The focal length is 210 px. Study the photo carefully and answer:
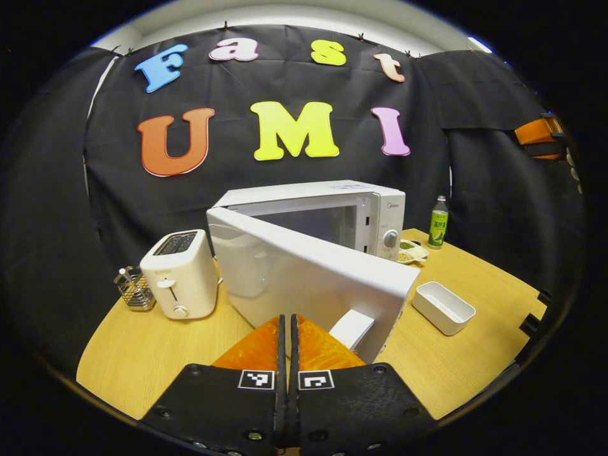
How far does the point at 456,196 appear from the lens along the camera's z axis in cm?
81.3

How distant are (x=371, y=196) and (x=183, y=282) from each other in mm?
408

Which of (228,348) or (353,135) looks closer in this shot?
(228,348)

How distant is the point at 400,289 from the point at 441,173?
1023 mm

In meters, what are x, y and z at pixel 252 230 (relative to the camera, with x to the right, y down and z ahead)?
(-0.053, 0.003, 0.204)

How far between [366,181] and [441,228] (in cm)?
38.0

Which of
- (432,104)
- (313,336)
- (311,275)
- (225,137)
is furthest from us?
(432,104)

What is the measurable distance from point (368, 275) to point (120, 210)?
0.830m

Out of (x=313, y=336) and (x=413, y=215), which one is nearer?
(x=313, y=336)

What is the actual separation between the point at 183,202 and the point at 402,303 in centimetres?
71.1

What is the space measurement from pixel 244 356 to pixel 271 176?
688 mm

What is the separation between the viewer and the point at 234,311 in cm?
36.3

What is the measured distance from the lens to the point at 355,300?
12.4 centimetres

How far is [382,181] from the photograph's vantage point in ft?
2.682

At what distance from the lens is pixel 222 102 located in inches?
22.23

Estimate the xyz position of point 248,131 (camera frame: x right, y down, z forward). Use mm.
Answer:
(-193, -394, 629)

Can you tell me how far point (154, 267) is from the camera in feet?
0.890

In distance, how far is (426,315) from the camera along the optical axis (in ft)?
1.004

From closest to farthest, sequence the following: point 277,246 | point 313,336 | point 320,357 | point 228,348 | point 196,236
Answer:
point 320,357 → point 313,336 → point 277,246 → point 228,348 → point 196,236

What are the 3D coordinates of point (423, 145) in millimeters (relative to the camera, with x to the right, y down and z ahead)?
(607, -472, 813)

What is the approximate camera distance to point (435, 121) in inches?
29.81

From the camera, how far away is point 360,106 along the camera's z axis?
2.381ft

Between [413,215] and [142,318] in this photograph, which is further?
[413,215]
